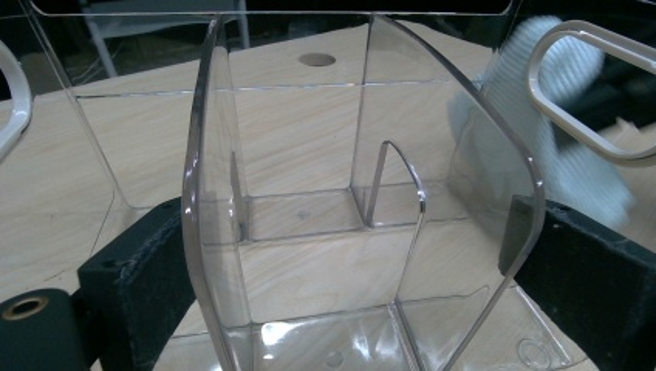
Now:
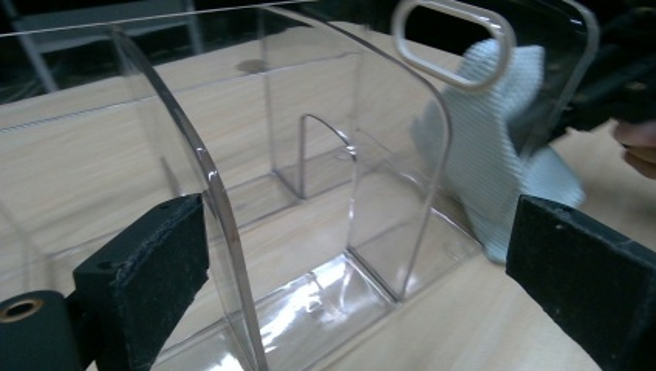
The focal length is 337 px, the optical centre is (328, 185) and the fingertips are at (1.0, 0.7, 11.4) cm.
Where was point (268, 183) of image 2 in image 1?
[341, 198]
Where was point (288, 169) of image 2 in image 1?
[362, 190]
